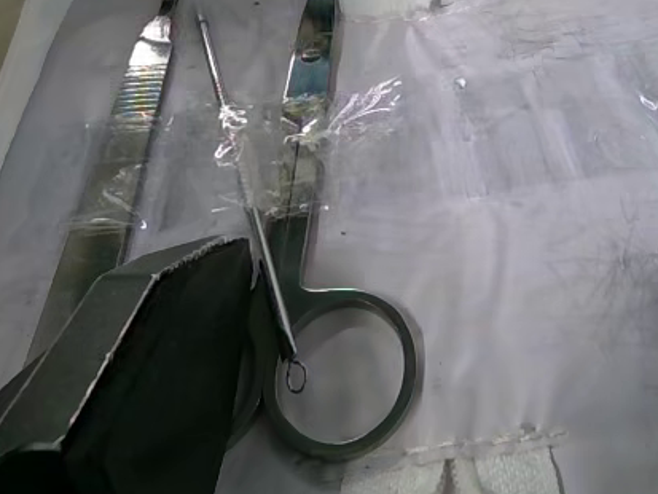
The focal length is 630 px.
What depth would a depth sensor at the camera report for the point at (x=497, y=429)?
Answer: ~9.0 cm.
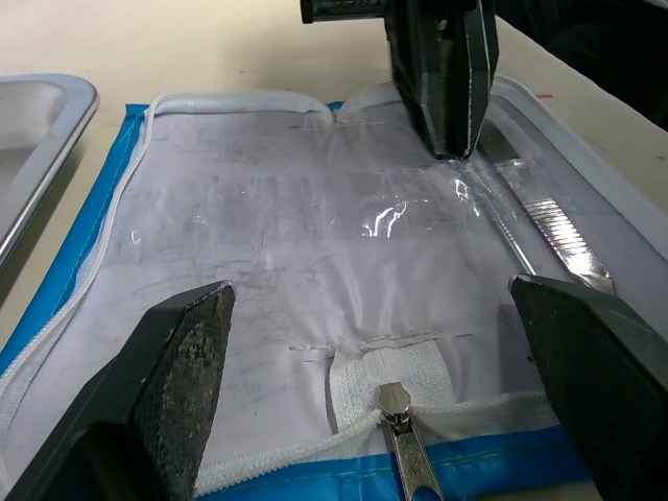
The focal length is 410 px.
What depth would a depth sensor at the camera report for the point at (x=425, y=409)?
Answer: ~8.9 cm.
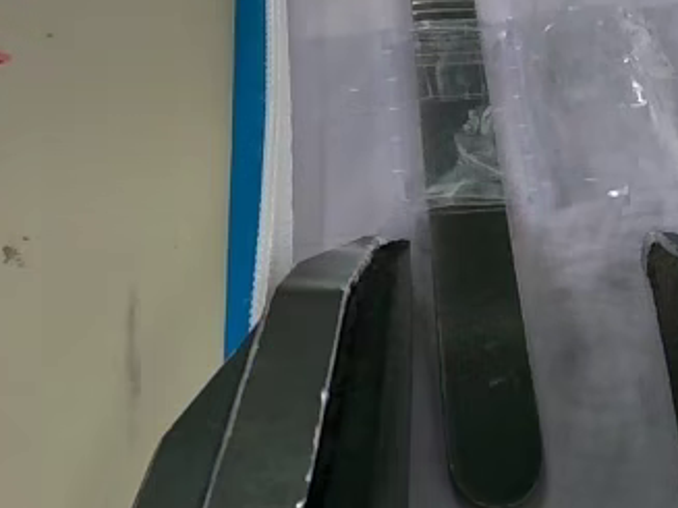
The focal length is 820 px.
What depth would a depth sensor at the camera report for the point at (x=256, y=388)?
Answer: ~6.6 cm.
